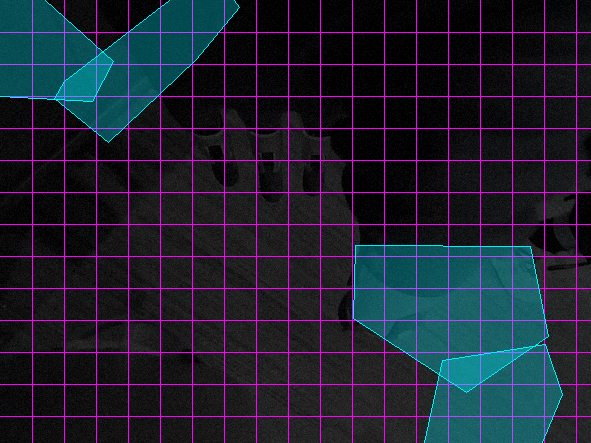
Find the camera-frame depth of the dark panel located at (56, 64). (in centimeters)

36.9 cm

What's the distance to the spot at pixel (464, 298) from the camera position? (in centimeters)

66.9 cm

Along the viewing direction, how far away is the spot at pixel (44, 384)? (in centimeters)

15.6 cm

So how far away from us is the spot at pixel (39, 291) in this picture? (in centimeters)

44.0 cm

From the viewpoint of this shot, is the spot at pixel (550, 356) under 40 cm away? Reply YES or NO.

NO

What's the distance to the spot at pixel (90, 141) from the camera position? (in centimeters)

49.5 cm

